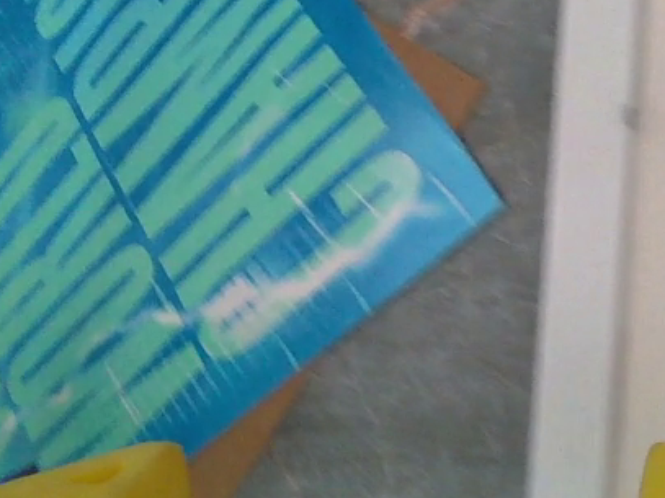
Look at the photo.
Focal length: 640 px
What's the length of the vector from the surface at (285, 446) to the surface at (224, 294), in mm? Answer: 58 millimetres
what depth is the surface at (378, 36) at
I need it in mm. Answer: 206 millimetres
What depth does the camera see the surface at (360, 208) at, in mm? Answer: 208 millimetres
Tell me the distance from the viewpoint to the surface at (285, 446). I need it in mm. Answer: 225 millimetres
I'm checking: the surface at (118, 186) further than 490 millimetres from the camera? True or false? Answer: false
At what distance from the camera does the surface at (195, 484) appear, in mm? Answer: 246 millimetres
